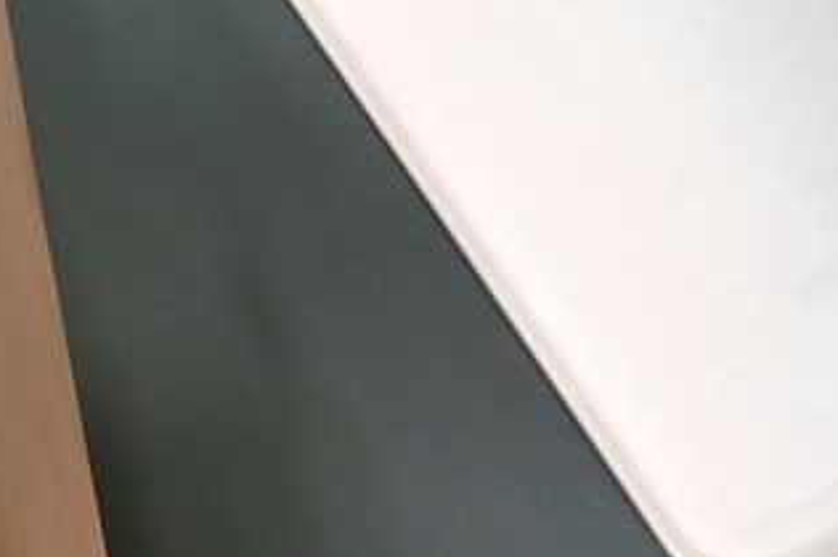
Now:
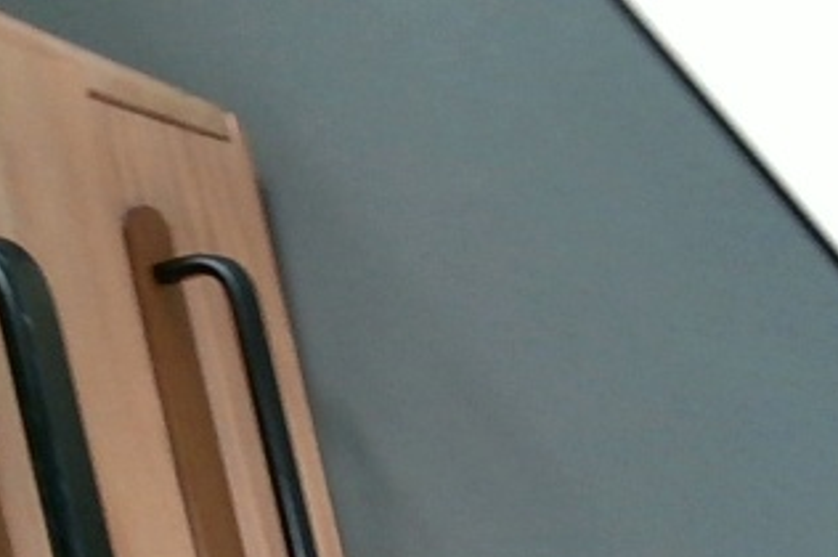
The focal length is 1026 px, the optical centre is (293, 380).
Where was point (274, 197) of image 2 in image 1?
out of view
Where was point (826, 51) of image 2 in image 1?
[503, 76]
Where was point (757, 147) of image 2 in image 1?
[427, 178]
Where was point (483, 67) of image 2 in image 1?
[155, 71]
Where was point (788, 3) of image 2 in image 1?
[466, 19]
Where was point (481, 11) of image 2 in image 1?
[154, 8]
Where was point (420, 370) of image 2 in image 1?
[83, 402]
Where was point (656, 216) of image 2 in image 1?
[324, 248]
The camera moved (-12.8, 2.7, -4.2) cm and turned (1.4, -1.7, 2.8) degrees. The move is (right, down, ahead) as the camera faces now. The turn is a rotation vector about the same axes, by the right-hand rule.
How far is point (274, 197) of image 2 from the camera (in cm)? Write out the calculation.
In image 1: out of view, so can't triangulate
Estimated depth ≈ 47.4 cm
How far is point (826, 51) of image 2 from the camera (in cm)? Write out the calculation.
In image 1: (503, 76)
Lens distortion: small
Corrected for the turn = (503, 76) rotated by (-1.4, 1.7, -2.8) degrees = (519, 91)
Disparity in x = 519 - 826 = -307 px
Pixels from centre = 519 - 293 = 226 px
Depth = (focal length · move right - pixels from centre · move ahead) / disparity = (1026 · (-12.8) - 226 · (-4.2)) / (-307) = (-13132.8 - (-949.2)) / (-307) = -12183.6 / (-307) = 39.7 cm
